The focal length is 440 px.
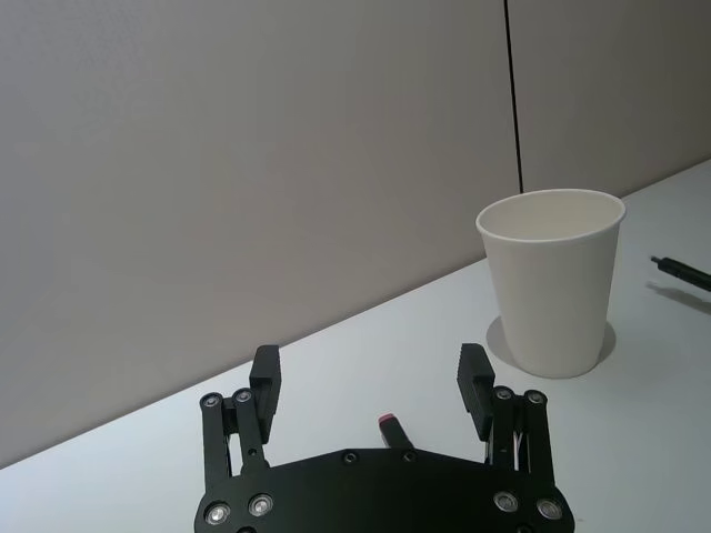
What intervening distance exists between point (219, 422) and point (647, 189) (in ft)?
1.967

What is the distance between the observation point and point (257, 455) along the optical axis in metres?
0.132

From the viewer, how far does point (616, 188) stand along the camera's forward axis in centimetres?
55.1

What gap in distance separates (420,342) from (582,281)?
15.4 cm

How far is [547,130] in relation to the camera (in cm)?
47.6

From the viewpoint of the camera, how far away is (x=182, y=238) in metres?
0.361

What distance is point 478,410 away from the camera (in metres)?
0.151

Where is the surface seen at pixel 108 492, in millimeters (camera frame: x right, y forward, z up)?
(-176, 310, -160)

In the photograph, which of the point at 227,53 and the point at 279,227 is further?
the point at 279,227

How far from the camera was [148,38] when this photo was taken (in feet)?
1.008

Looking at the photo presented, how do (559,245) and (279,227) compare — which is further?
(279,227)

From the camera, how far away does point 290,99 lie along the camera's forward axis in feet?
1.180

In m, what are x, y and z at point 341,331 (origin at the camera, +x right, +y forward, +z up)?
(-0.013, 0.427, -0.061)

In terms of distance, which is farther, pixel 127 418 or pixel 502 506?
pixel 127 418

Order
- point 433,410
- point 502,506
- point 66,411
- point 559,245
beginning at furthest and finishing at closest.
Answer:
1. point 66,411
2. point 433,410
3. point 559,245
4. point 502,506

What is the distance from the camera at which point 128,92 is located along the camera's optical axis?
313 mm

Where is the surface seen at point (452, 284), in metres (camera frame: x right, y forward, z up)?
(0.102, 0.456, -0.016)

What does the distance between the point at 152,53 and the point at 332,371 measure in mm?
280

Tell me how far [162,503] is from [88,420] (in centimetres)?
14.0

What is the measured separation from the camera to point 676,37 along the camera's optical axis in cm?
50.8

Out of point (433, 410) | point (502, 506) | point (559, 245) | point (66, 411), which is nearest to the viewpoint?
point (502, 506)

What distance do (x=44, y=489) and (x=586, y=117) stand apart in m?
0.623

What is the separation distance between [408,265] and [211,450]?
1.141ft
